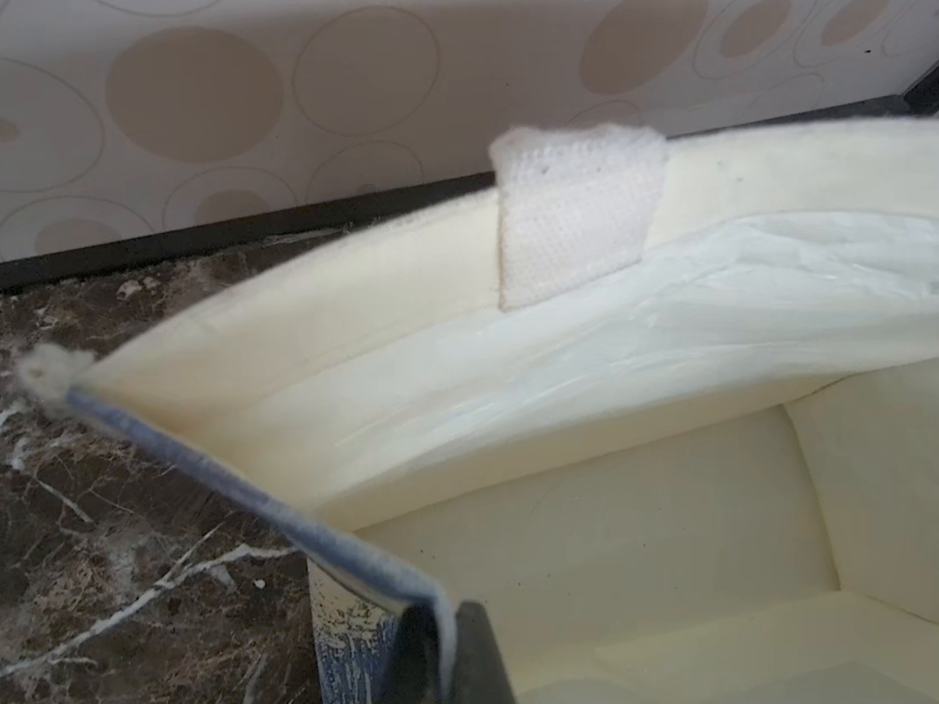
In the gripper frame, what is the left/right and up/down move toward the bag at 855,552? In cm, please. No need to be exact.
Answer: 26 to the right, then 20 down
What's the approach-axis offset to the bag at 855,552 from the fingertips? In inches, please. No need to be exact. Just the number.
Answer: 8
